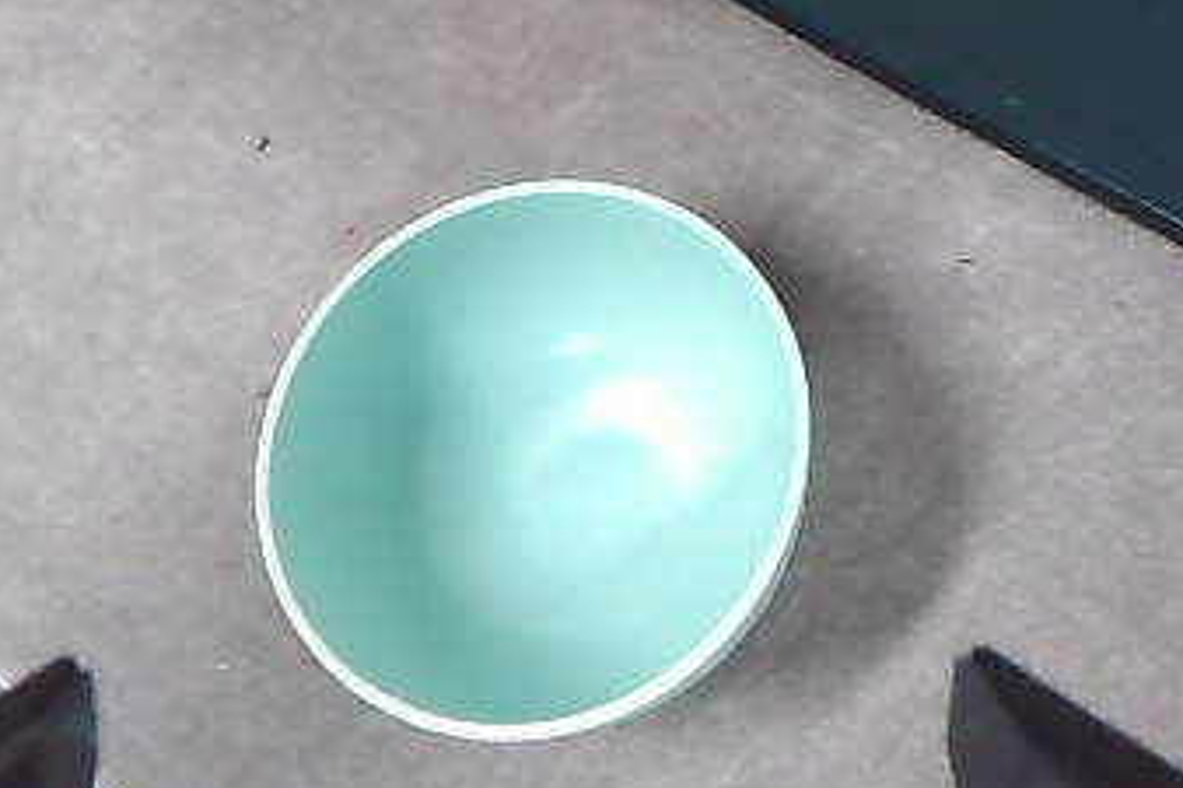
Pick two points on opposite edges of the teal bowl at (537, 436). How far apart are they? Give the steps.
True size ≈ 12.1 cm
Edges: (532, 183), (532, 737)
Size in the image = 737 - 183 = 554 px
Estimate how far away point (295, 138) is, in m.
0.44
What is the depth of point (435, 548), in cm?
37.6
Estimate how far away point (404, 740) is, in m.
0.37
